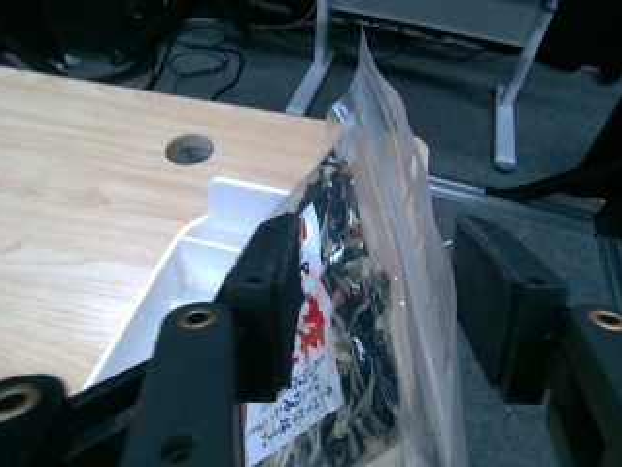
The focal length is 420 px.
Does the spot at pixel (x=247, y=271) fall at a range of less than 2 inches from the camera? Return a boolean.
False
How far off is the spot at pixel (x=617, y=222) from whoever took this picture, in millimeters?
The spot at pixel (x=617, y=222) appears at a camera distance of 1094 millimeters.
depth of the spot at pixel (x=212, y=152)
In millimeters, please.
The distance between the lens and the spot at pixel (x=212, y=152) is 450 millimeters.
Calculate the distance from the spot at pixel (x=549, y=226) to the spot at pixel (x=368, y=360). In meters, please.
distance from the spot at pixel (x=549, y=226) to the spot at pixel (x=368, y=360) is roughly 1.232 meters
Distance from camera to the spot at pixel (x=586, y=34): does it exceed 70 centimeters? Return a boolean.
True
